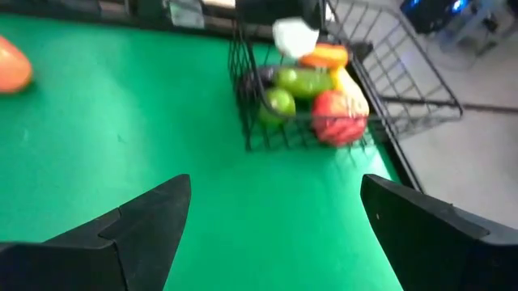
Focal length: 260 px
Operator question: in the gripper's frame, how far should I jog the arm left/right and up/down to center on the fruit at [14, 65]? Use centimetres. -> 26.6 centimetres to the left, 3.7 centimetres up
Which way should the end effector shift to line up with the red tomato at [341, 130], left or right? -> right
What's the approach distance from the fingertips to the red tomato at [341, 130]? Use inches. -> 9.7 inches
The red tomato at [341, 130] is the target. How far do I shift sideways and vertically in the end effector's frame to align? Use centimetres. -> 10.1 centimetres to the right, 5.3 centimetres down
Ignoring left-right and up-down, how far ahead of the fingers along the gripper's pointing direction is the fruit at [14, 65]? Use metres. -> 0.188 metres
